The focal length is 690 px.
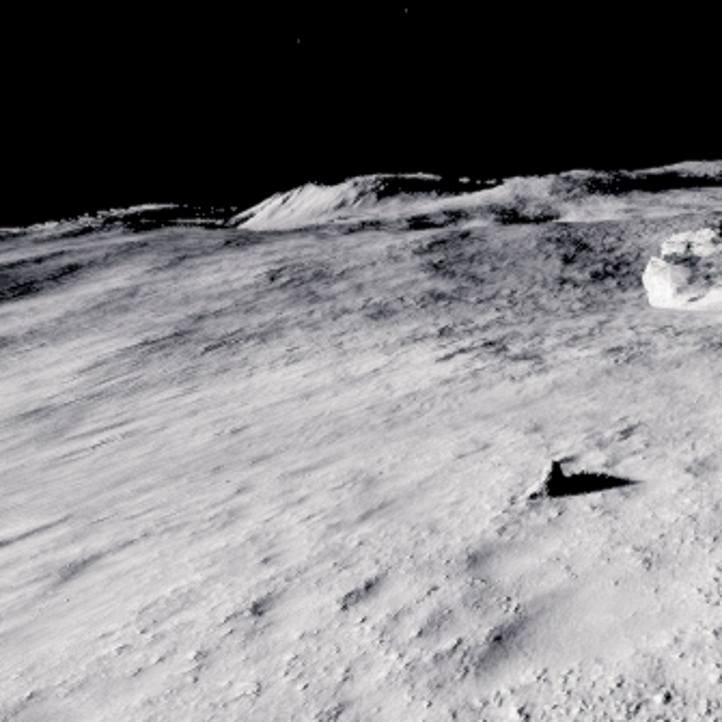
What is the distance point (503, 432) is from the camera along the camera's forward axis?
12.5m

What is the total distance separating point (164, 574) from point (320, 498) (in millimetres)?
2522

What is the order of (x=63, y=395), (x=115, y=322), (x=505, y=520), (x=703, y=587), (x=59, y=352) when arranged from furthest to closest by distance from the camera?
(x=115, y=322)
(x=59, y=352)
(x=63, y=395)
(x=505, y=520)
(x=703, y=587)

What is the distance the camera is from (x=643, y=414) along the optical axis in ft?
37.0

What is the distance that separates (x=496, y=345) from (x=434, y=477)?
19.9 meters

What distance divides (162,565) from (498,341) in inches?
941

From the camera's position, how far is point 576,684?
4632mm

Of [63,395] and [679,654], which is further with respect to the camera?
[63,395]

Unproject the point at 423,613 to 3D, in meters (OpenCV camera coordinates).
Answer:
(0.58, 2.10, 6.32)

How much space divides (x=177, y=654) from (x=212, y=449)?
1114cm

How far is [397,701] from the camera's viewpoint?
5.09m

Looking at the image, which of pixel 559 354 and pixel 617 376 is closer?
pixel 617 376

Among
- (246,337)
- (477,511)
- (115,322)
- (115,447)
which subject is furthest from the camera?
(115,322)

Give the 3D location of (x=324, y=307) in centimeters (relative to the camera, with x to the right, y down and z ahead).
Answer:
(-299, -501, 6160)

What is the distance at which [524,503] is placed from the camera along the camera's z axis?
8.42 m

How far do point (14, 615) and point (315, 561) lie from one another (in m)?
3.71

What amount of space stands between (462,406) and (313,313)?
143 ft

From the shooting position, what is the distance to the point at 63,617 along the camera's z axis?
8739 millimetres

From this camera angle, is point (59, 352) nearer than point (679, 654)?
No

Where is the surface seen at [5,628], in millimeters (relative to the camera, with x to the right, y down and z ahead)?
(-3896, 2874, 8891)

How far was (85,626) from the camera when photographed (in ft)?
27.1

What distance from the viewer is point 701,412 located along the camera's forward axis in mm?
10484

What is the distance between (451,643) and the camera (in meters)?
5.66
